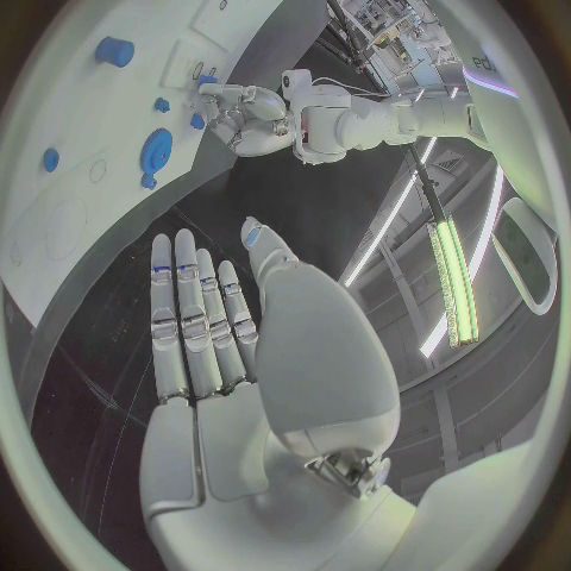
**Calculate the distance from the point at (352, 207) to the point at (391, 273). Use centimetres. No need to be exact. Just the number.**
160

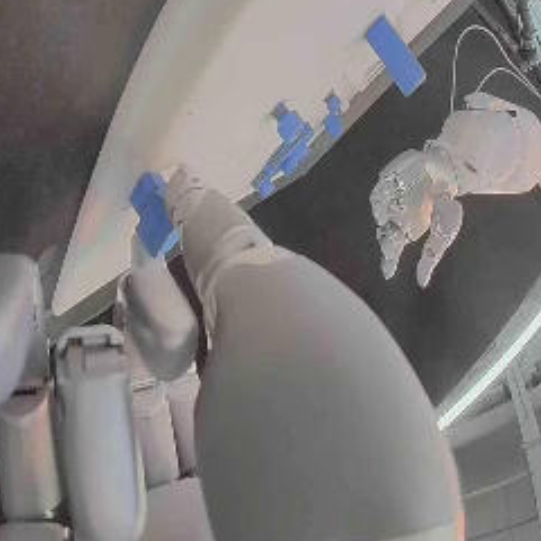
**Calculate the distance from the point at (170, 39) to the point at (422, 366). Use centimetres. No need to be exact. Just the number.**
150

